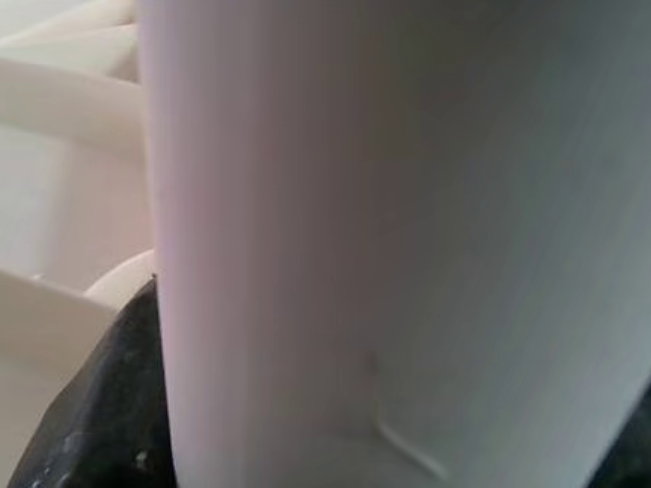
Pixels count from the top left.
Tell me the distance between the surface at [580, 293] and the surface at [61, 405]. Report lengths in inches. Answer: 2.1
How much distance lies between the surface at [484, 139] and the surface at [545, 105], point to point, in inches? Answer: 0.2
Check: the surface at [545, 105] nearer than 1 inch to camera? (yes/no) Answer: no
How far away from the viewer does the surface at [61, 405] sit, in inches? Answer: 2.4
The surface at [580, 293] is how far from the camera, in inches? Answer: 2.2
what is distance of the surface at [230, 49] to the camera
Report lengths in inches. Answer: 1.9
